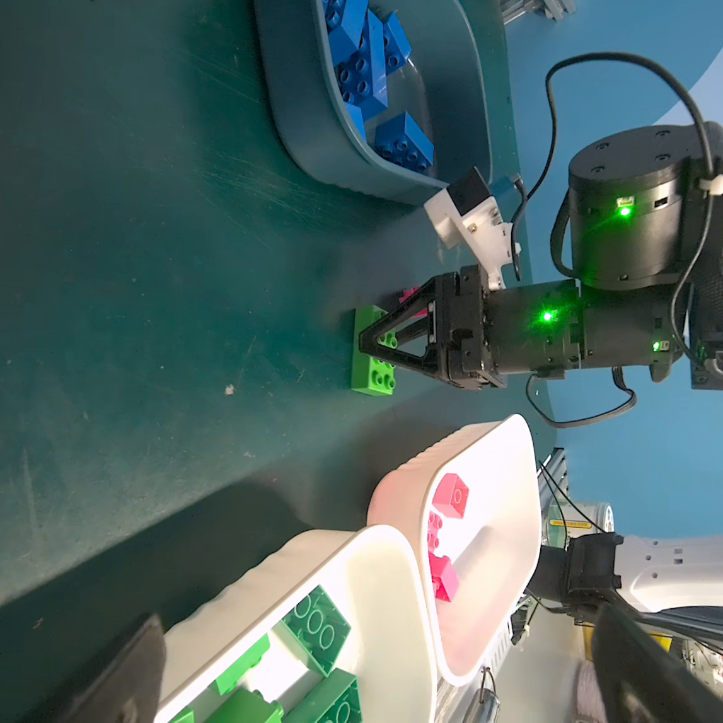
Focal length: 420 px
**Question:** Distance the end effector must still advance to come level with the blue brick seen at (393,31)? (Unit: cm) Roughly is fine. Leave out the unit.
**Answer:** 36

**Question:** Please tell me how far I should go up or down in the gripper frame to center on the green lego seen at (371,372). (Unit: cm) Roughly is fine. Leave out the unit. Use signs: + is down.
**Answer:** 6

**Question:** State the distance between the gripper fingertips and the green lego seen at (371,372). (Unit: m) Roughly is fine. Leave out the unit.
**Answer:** 0.24

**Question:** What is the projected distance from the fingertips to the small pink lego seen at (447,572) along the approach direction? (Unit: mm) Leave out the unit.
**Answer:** 203

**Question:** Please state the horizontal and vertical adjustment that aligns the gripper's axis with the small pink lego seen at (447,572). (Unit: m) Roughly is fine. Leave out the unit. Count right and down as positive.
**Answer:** 0.06, 0.24

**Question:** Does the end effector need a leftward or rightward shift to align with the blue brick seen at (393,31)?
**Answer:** right

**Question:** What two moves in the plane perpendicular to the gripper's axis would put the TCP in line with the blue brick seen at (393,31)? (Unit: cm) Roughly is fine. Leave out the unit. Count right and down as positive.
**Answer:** 2, -16

